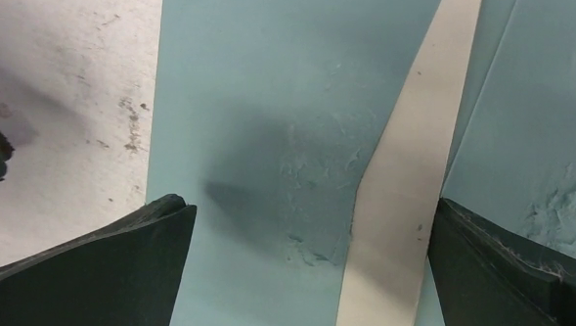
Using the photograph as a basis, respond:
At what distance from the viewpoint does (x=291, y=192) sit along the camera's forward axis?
0.525ft

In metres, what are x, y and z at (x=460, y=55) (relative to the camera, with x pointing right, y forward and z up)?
(0.054, 0.128, 0.033)

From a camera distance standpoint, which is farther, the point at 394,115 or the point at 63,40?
the point at 63,40

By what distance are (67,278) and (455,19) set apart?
121 millimetres

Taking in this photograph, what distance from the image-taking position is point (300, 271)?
0.563ft

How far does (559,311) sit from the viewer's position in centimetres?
6.6

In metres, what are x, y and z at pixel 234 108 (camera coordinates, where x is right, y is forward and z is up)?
(-0.019, 0.155, 0.020)

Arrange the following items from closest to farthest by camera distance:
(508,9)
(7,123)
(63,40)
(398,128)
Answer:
1. (508,9)
2. (398,128)
3. (63,40)
4. (7,123)

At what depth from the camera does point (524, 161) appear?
13.4 centimetres

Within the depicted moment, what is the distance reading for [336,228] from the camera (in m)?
0.160

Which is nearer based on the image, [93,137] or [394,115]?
[394,115]

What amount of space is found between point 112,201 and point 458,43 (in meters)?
0.151

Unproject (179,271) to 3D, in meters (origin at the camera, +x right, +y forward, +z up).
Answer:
(-0.035, 0.141, -0.035)

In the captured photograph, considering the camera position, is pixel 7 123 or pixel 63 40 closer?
pixel 63 40

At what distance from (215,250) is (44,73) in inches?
3.86

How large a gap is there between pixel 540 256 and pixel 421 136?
61 mm

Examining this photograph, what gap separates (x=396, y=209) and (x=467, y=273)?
4.8 cm

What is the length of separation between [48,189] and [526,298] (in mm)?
192

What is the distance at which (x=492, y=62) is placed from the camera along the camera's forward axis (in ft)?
0.415

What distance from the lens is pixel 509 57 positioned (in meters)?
0.125

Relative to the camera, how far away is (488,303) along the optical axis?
9.3 centimetres

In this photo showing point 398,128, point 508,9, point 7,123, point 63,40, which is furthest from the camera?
point 7,123

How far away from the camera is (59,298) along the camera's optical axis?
76mm
